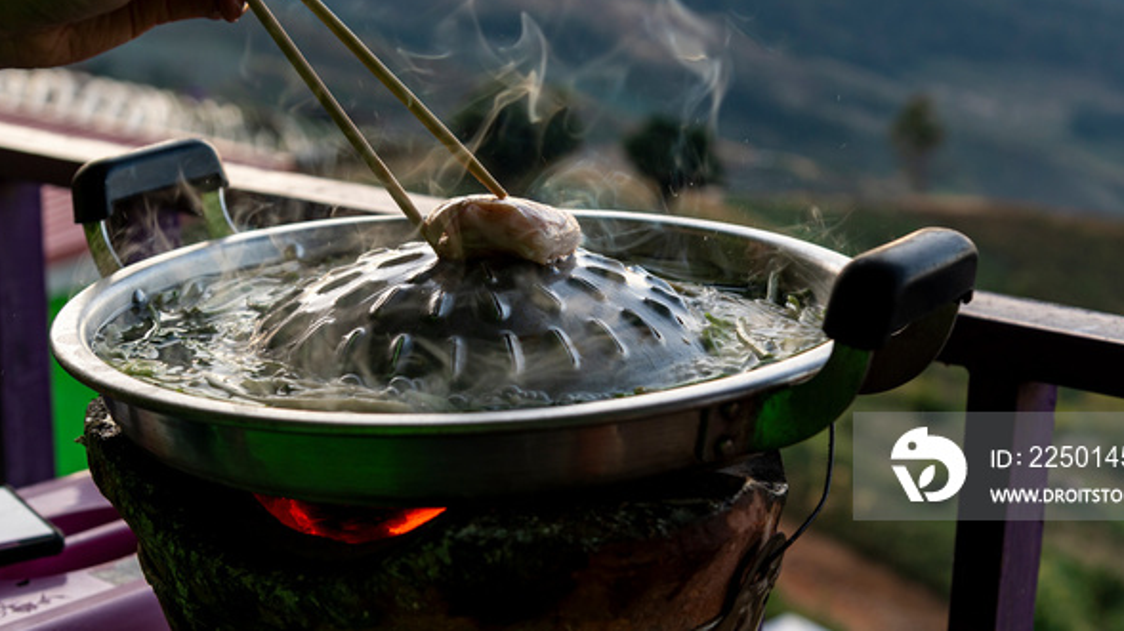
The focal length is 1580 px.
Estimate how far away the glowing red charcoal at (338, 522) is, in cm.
52.2
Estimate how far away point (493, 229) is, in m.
0.569
